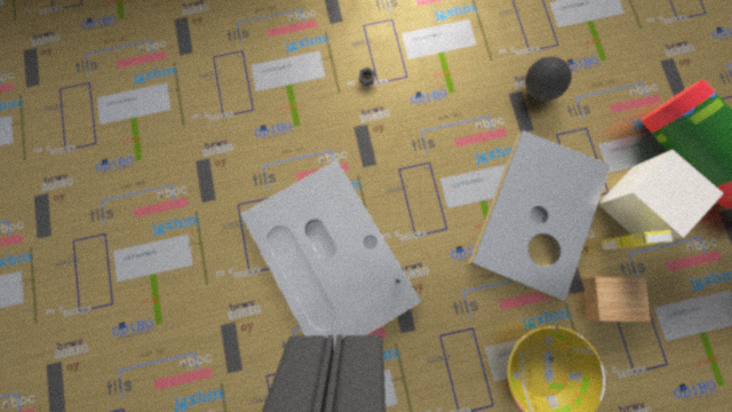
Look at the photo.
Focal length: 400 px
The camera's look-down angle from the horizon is 79°.
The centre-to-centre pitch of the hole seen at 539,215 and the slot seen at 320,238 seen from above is 210mm.
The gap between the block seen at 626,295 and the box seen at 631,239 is 27mm.
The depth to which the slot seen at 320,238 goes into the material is 12mm.
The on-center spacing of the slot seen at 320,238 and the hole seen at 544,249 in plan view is 212mm.
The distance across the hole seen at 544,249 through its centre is 31mm.
